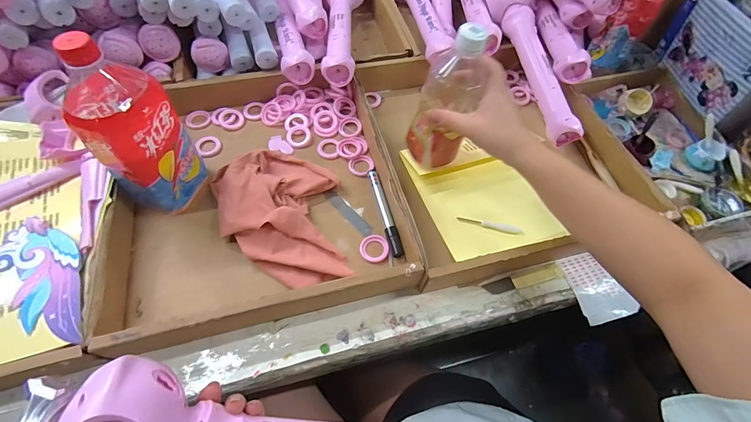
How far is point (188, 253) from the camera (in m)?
0.451
